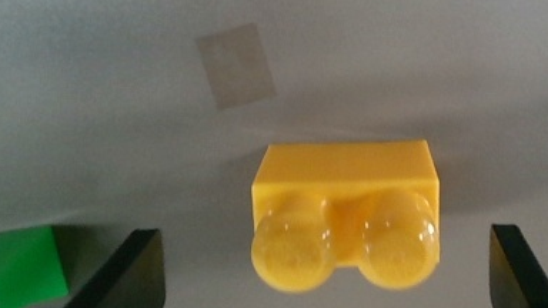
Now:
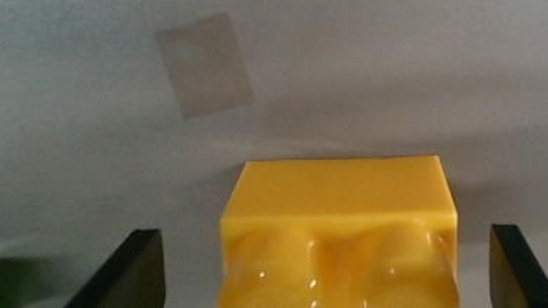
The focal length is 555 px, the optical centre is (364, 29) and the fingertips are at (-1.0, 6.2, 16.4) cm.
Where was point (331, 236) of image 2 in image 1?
[339, 198]
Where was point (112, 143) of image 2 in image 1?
[159, 129]
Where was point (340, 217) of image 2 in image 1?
[346, 184]
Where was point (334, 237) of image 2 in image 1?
[342, 199]
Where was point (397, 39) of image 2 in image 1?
[392, 44]
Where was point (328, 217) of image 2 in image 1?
[337, 184]
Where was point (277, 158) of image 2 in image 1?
[294, 142]
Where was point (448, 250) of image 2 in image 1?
[431, 207]
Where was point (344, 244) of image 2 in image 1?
[350, 204]
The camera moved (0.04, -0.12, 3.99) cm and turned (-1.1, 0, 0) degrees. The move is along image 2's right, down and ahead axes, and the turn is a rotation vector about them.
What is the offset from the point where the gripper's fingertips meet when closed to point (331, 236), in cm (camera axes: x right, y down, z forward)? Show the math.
Same point in image 1: (339, 198)
Lens distortion: small
Without the rotation = (339, 198) rotated by (1.1, 0, 0) degrees = (339, 186)
Disparity in y = 186 - 236 = -50 px
Pixels from centre = 186 - 29 = 157 px
Depth = (focal length * move down - pixels from centre * move ahead) / disparity = (555 * (-0.12) - 157 * 3.99) / (-50) = (-66.6 - 626.43) / (-50) = -693.03 / (-50) = 13.9 cm
Right of the camera = (x - centre x) * depth / focal length = (331 - 364) * 13.9 / 555 = -0.8 cm
Down from the camera = (y - centre y) * depth / focal length = (236 - 29) * 13.9 / 555 = 5.2 cm
From the fingertips = (right, down, depth) - fingertips = (-0.8, 5.2, 13.9) - (-1.0, 6.2, 16.4) = (0.2, -1.0, -2.5) cm
Between the fingers? maybe
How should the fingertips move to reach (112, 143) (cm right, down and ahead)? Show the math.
Same point in image 1: (159, 129)
Lens distortion: small
Without the rotation = (159, 129) rotated by (1.1, 0, 0) degrees = (160, 118)
Disparity in x = 160 - 112 = 48 px
Pixels from centre = 160 - 364 = -204 px
Depth = (focal length * move right - pixels from centre * move ahead) / disparity = (555 * 0.04 - (-204) * 3.99) / 48 = (22.2 - (-813.96)) / 48 = 836.16 / 48 = 17.4 cm
Right of the camera = (x - centre x) * depth / focal length = (112 - 364) * 17.4 / 555 = -7.9 cm
Down from the camera = (y - centre y) * depth / focal length = (143 - 29) * 17.4 / 555 = 3.6 cm
From the fingertips = (right, down, depth) - fingertips = (-7.9, 3.6, 17.4) - (-1.0, 6.2, 16.4) = (-6.9, -2.6, 1.0) cm
Between the fingers? no
